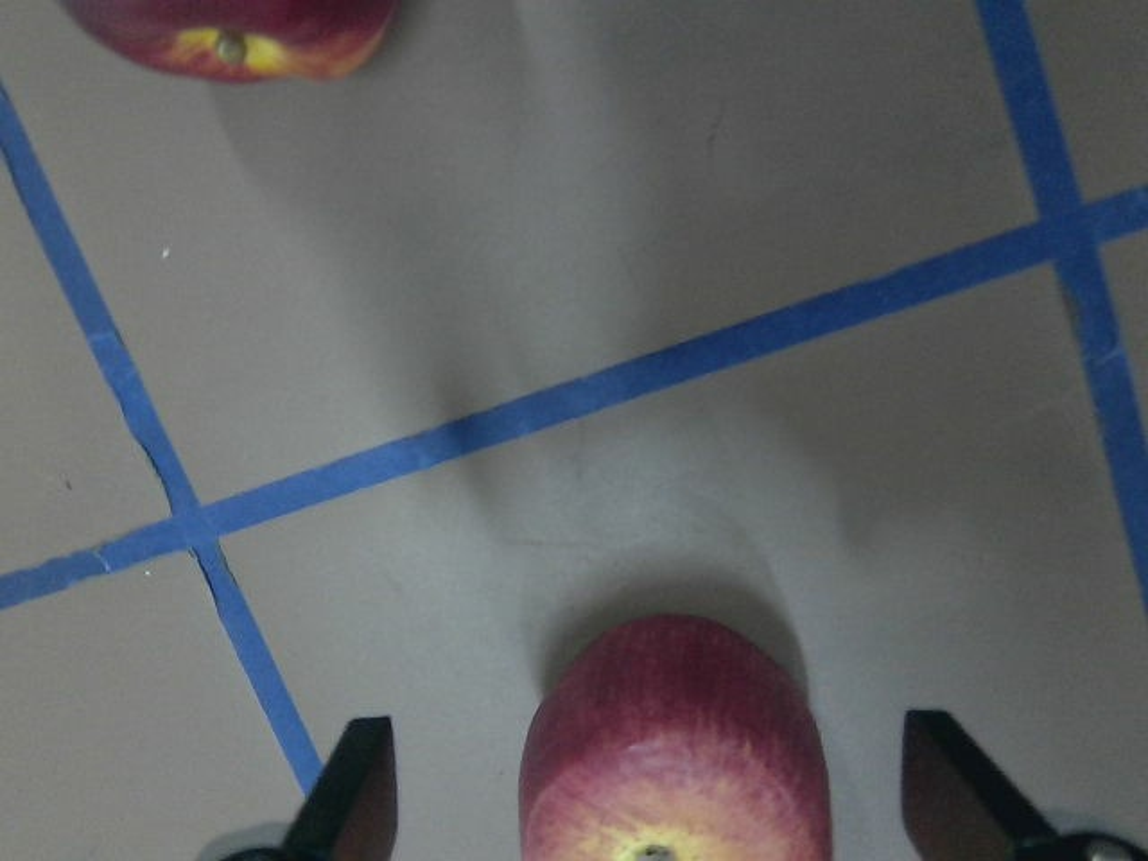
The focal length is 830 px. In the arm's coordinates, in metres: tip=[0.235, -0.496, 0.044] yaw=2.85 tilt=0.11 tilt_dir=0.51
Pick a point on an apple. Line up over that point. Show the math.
Apple: at (675, 743)
Where the gripper would land: (643, 732)
Gap right in the picture ~ 0.007 m
Gap up in the picture ~ -0.001 m
Picture right, in the arm's axes = (cos(yaw), sin(yaw)) = (cos(2.85), sin(2.85)) = (-0.958, 0.287)
Picture up, in the arm's axes = (-sin(yaw), cos(yaw)) = (-0.287, -0.958)
Move = gap right * picture right + gap up * picture up = 0.007 * (-0.958, 0.287) + (-0.001) * (-0.287, -0.958) = (-0.006, 0.003) m
Target = tip + move = (0.235, -0.496) + (-0.006, 0.003) = (0.229, -0.493) m
Length of the move = sqrt((-0.006)**2 + 0.003**2) = 0.007 m
Lined up before the move (within 0.02 m)? 0.007 < 0.02, so yes
